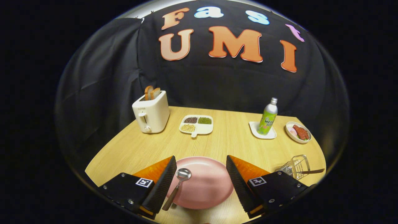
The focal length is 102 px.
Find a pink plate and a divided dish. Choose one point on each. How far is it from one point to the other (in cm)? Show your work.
Pink plate: at (207, 186), depth: about 22.1 cm
Divided dish: at (197, 125), depth: about 50.2 cm
Offset across the image: about 18.1 cm
Depth offset = 50.2 - 22.1 = 28.1 cm
Total distance = sqrt(offset across the image^2 + depth offset^2) = sqrt(18.1^2 + 28.1^2) = 33.4 cm
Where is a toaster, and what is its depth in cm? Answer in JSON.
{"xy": [151, 113], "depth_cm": 38.4}
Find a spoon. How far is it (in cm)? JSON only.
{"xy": [178, 186], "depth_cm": 21.4}
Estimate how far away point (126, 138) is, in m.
0.398
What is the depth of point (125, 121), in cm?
75.2
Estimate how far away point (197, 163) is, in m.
0.298
